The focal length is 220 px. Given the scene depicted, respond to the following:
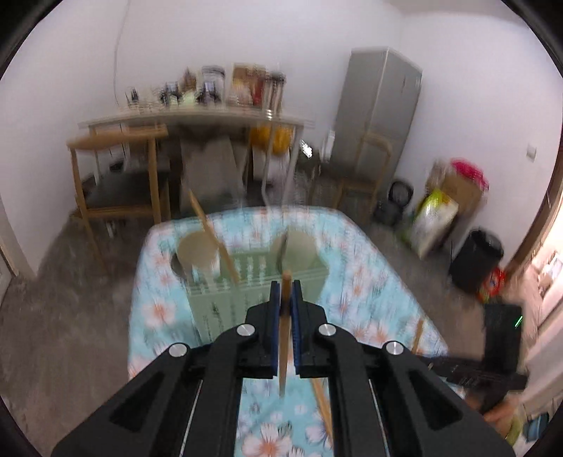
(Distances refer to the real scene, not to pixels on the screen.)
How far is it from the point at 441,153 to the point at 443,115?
413 mm

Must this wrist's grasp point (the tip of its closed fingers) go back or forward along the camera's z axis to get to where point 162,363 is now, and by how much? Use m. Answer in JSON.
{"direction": "back", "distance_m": 0.075}

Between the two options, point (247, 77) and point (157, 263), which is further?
point (247, 77)

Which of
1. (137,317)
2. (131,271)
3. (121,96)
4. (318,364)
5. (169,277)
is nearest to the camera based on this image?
(318,364)

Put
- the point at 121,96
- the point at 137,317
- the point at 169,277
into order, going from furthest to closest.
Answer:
the point at 121,96 → the point at 169,277 → the point at 137,317

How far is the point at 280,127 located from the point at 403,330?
0.963 meters

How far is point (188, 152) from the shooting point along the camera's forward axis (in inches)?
49.85

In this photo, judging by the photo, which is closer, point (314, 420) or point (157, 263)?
point (314, 420)

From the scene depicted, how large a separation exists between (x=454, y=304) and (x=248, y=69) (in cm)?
258.4

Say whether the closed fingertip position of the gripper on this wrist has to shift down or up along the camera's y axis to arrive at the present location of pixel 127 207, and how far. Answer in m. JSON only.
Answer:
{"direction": "up", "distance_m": 0.148}

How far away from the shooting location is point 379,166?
2.024 metres

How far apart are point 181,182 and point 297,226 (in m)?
1.027

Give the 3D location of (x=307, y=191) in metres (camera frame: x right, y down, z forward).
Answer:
(0.216, -0.387, 1.818)

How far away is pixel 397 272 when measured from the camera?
1291 millimetres

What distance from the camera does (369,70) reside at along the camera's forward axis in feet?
4.901

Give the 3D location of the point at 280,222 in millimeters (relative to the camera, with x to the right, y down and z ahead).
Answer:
(-3, -36, 552)

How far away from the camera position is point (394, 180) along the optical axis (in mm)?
1734

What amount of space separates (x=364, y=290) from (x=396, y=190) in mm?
1677

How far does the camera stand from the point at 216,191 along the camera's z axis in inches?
58.36

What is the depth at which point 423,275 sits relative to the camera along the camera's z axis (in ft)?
4.312

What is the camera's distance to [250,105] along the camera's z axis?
1260mm

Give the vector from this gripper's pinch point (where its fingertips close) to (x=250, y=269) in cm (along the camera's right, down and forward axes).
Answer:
(-4.3, 1.0, 16.8)

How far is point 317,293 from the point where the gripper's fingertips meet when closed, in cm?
17.0

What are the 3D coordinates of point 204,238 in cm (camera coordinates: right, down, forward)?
(-9.4, 0.2, 25.1)

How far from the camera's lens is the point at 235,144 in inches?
58.39

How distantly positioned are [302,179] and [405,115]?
1.346 metres

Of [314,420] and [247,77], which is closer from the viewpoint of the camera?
[314,420]
